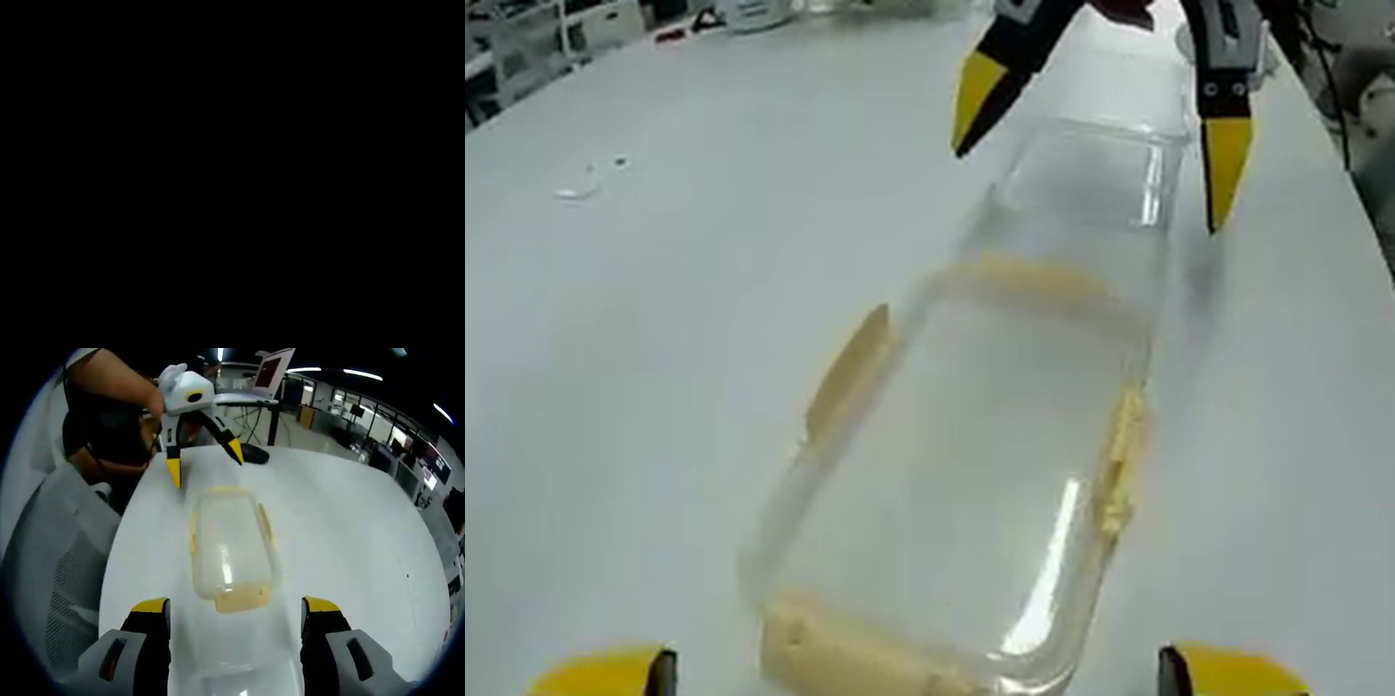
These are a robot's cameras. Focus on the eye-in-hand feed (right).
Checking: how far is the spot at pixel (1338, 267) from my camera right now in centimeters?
About 28 cm
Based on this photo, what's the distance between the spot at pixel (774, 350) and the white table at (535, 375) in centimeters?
About 14 cm
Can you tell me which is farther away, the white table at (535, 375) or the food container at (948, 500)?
The white table
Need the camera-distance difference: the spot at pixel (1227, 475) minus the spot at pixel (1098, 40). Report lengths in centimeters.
About -46 cm
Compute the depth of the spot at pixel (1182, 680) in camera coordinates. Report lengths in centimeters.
About 9 cm
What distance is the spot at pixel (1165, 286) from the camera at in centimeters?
About 27 cm
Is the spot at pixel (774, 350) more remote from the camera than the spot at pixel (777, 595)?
Yes
